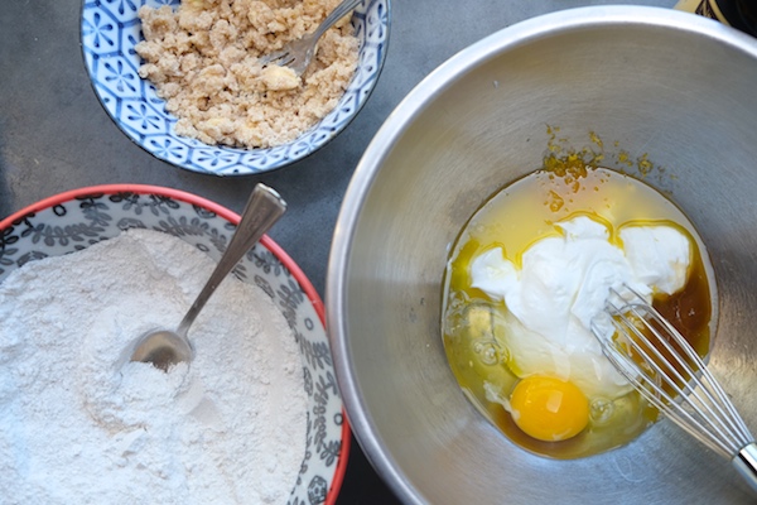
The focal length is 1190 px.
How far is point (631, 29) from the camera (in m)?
0.53
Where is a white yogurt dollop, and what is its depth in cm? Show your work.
Pixel: (577, 294)
Edge pixels: (504, 342), (680, 231)
Size in pixels = sqrt((680 - 504)^2 + (342 - 231)^2) = 208 px
Real size ≈ 10.6 cm
Depth = focal length * real size / size in pixels = 1190 * 10.6 / 208 = 60.6 cm
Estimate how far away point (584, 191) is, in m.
0.62
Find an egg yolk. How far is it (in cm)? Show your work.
Pixel: (549, 408)
Edge pixels: (510, 398), (588, 419)
Size in pixels = sqrt((588 - 510)^2 + (419 - 398)^2) = 81 px
Real size ≈ 4.1 cm
Depth = focal length * real size / size in pixels = 1190 * 4.1 / 81 = 60.2 cm
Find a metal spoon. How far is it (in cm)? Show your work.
Pixel: (237, 248)
Edge pixels: (153, 364), (275, 192)
Size in pixels = sqrt((275 - 153)^2 + (364 - 192)^2) = 211 px
Real size ≈ 10.1 cm
Depth = focal length * real size / size in pixels = 1190 * 10.1 / 211 = 57.0 cm
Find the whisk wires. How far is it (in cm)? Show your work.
Pixel: (671, 374)
Edge pixels: (607, 302), (739, 450)
Size in pixels = sqrt((739 - 607)^2 + (450 - 302)^2) = 198 px
Real size ≈ 10.0 cm
Depth = focal length * real size / size in pixels = 1190 * 10.0 / 198 = 60.1 cm
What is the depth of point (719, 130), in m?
0.57
